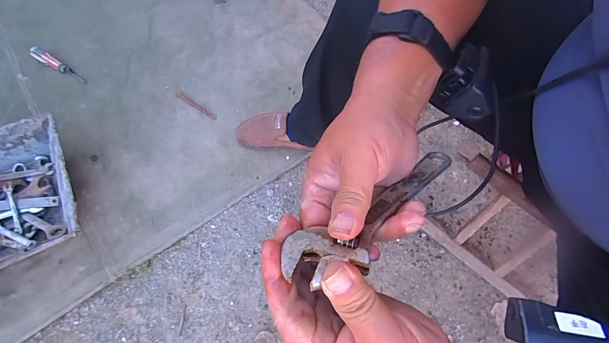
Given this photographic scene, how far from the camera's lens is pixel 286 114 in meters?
0.745

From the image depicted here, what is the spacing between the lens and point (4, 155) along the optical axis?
66.4 cm

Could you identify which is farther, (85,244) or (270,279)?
(85,244)

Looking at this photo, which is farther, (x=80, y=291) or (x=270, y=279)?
(x=80, y=291)

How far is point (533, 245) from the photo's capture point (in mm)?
620

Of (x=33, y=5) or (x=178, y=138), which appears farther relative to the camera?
(x=33, y=5)

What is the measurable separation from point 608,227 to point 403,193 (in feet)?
0.576

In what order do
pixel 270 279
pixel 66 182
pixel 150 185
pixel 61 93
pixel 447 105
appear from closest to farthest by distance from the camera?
1. pixel 270 279
2. pixel 447 105
3. pixel 66 182
4. pixel 150 185
5. pixel 61 93

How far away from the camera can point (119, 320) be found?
24.46 inches

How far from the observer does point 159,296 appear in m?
0.644

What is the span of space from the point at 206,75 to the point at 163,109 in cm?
15.2

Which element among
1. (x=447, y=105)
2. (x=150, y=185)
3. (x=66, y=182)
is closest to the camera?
(x=447, y=105)

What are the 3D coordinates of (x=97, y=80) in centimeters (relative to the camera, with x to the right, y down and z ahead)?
(-56.0, -24.7, 82.3)

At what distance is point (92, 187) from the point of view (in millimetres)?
706

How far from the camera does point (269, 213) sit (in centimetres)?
72.0

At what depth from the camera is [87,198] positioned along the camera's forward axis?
0.697 metres

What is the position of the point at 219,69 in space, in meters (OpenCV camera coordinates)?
(-0.240, -0.286, 0.853)

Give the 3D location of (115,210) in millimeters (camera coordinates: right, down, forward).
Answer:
(-423, 86, 681)

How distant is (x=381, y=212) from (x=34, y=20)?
1.166 meters

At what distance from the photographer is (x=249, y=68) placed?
2.796ft

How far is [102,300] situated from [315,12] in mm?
953

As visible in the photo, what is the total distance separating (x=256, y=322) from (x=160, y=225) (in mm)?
301

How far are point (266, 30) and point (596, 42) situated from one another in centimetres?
81.9
